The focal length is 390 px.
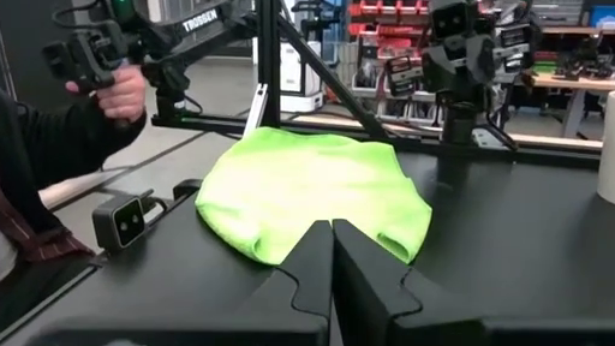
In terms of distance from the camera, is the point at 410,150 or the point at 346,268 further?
the point at 410,150

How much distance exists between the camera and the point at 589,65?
2225mm

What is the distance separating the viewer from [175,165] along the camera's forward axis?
2760 mm

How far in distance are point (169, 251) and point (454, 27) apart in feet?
1.51

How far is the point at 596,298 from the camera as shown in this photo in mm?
361

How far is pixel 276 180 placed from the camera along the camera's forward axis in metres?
0.56

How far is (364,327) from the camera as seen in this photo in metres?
0.07

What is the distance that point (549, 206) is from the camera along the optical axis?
0.52 meters

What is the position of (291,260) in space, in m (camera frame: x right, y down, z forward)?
(-0.003, 0.018, 0.079)

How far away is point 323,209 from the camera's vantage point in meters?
0.48

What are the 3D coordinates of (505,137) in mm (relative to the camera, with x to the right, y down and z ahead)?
(344, -62, 690)

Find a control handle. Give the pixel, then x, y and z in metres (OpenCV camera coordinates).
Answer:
[123, 124], at (-0.309, -0.081, 0.635)

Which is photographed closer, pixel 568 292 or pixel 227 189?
pixel 568 292

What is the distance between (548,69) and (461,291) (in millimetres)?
2362

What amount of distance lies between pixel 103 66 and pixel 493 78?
1.802 ft

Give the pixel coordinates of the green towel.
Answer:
[314, 192]

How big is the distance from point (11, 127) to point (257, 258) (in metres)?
0.50

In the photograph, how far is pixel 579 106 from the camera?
241.0 cm
